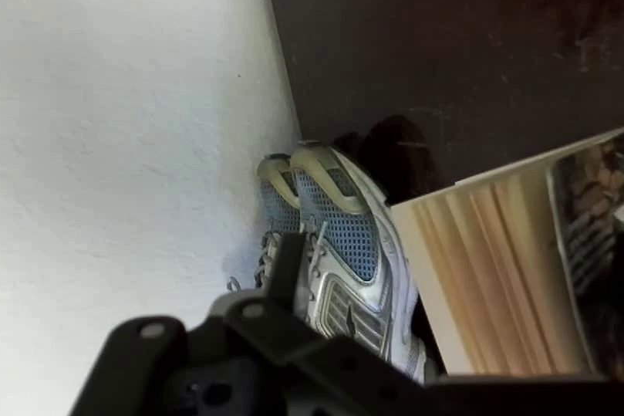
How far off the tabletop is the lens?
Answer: 8.9 inches.
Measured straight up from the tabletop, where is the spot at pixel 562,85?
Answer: 0.0 inches.
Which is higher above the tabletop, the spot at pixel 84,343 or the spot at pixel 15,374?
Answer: The spot at pixel 15,374.
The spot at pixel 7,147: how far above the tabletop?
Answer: 10.6 inches.
